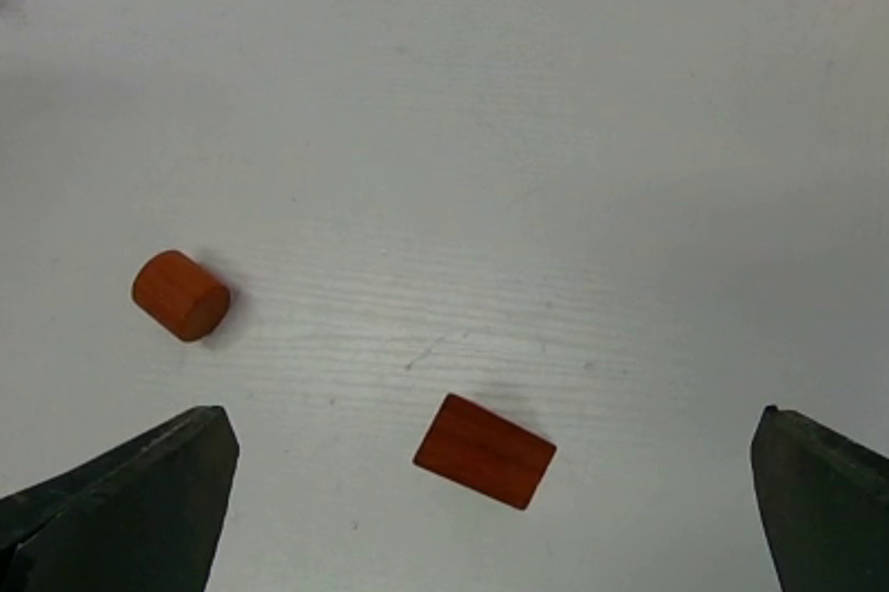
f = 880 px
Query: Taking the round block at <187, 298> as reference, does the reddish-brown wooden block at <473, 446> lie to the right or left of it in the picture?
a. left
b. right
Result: b.
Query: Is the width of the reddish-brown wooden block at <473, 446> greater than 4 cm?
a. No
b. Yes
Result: a.
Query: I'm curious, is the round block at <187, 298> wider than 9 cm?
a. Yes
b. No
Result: b.
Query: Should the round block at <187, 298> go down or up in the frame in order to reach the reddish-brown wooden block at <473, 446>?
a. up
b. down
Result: b.
